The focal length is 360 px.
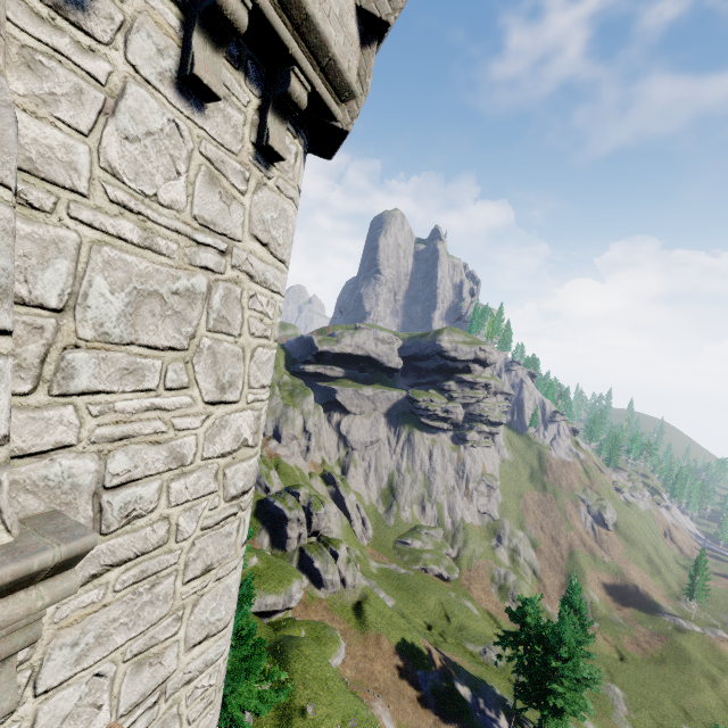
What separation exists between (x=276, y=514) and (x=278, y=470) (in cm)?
1798

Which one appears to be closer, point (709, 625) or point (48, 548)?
point (48, 548)

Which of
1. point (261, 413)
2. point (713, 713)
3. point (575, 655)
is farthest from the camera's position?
point (713, 713)

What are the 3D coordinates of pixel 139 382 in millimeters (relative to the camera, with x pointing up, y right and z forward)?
(-166, -1990, 3225)

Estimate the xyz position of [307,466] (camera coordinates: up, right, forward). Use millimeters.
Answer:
(-18383, -10055, 65000)

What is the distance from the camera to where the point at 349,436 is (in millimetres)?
75500

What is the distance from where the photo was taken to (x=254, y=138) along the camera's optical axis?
3.99 m

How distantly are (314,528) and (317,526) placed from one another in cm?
44

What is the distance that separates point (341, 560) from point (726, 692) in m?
60.0

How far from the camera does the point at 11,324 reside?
7.36 feet

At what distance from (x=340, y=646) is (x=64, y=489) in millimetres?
30132

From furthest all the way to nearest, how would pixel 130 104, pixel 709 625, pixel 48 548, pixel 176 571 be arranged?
pixel 709 625, pixel 176 571, pixel 130 104, pixel 48 548

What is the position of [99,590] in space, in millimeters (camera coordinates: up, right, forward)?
(-1993, -2323, 3197)

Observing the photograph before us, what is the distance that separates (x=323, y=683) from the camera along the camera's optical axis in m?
20.7

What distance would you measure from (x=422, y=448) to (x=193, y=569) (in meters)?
77.8

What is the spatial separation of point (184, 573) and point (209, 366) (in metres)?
2.36

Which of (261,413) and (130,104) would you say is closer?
(130,104)

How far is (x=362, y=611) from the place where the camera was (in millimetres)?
36781

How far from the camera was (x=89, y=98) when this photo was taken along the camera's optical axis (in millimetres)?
2547

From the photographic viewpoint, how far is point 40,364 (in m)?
2.54

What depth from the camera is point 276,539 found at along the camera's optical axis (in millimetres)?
40438

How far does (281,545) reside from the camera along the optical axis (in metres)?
40.1

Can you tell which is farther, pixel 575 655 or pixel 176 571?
pixel 575 655
